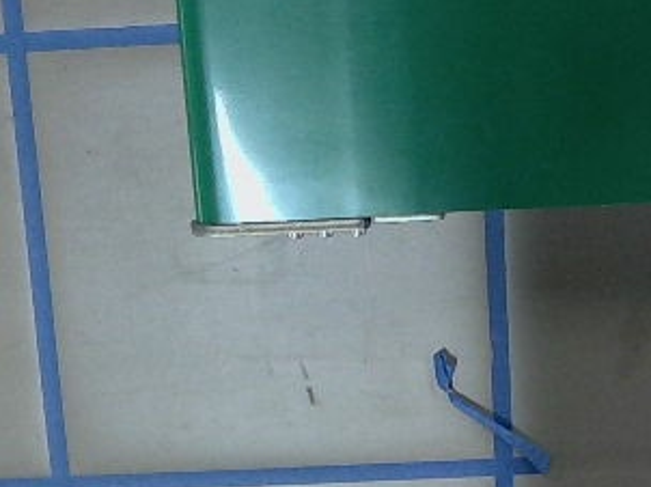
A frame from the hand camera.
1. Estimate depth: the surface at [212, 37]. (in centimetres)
Approx. 43.8 centimetres
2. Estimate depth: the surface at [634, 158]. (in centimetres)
Approx. 42.5 centimetres
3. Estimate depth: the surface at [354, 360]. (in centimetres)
Approx. 54.0 centimetres
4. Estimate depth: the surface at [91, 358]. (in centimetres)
Approx. 55.8 centimetres
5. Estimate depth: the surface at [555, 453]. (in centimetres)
Approx. 53.7 centimetres
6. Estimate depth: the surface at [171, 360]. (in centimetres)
Approx. 55.3 centimetres
